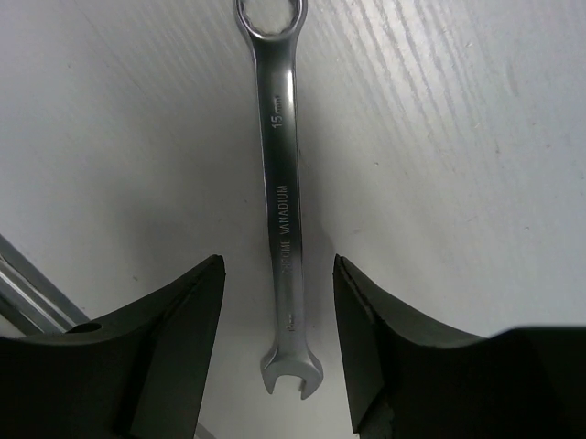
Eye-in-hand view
Input: The wrench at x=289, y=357 sideways from the fingers: how far?
Output: right: 0.5cm
